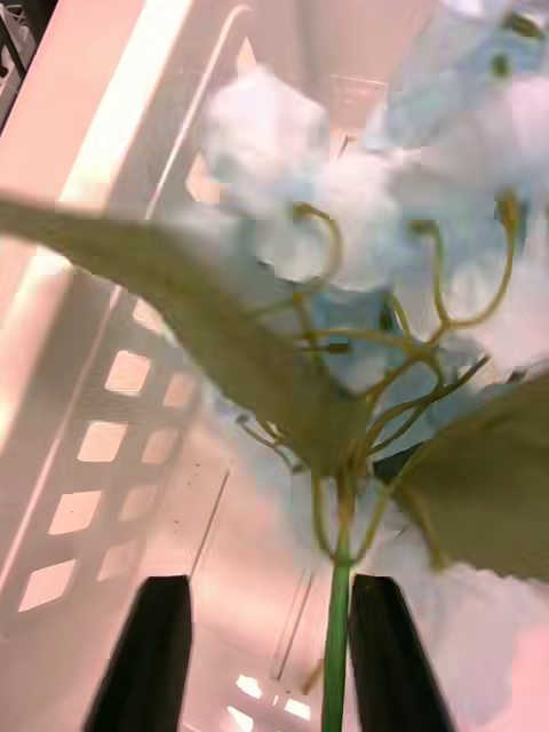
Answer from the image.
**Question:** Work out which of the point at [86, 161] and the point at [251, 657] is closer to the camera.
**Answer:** the point at [86, 161]

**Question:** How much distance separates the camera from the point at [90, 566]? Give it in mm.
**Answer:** 173 millimeters

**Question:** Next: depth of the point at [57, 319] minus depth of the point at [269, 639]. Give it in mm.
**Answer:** -68 millimeters

